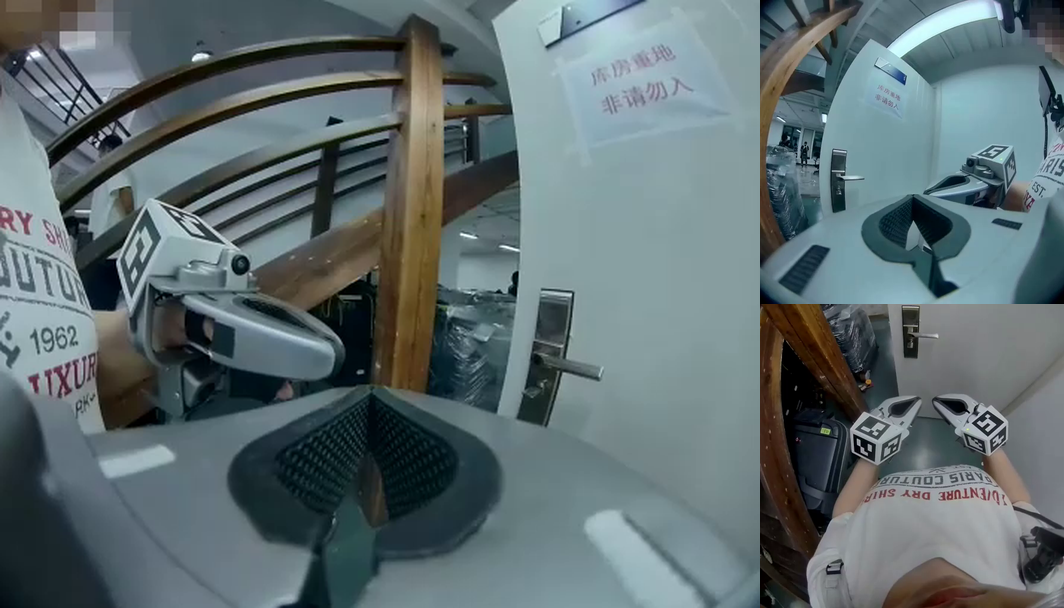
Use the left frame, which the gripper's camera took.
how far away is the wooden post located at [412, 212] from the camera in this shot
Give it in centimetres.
It's 68.2 centimetres away.
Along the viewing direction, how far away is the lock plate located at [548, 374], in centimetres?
About 39.5 centimetres from the camera.
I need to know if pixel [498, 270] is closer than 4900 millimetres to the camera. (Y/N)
Y
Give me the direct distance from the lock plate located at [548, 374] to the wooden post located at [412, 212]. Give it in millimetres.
Around 581 millimetres, point to point.
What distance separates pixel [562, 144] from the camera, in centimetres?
Close to 32.8 centimetres.
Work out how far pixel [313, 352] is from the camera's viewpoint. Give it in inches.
It's roughly 4.9 inches from the lens.
